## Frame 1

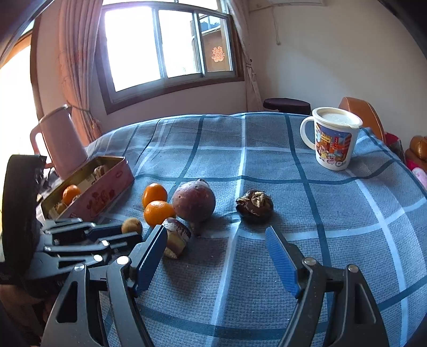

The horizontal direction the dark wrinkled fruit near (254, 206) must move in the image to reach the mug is right.
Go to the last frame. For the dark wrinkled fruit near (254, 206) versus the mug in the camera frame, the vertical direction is down.
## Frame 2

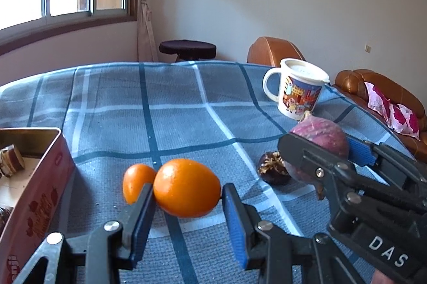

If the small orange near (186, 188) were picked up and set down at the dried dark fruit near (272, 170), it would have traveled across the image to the right.
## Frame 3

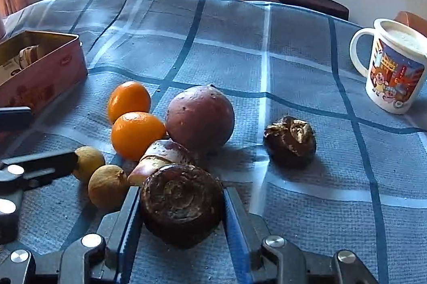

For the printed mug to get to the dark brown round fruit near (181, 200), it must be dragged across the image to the left.
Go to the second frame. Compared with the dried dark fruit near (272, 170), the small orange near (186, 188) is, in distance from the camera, closer.
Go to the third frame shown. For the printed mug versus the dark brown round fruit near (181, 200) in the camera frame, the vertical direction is up.
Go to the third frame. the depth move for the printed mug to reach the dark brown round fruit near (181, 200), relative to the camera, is closer
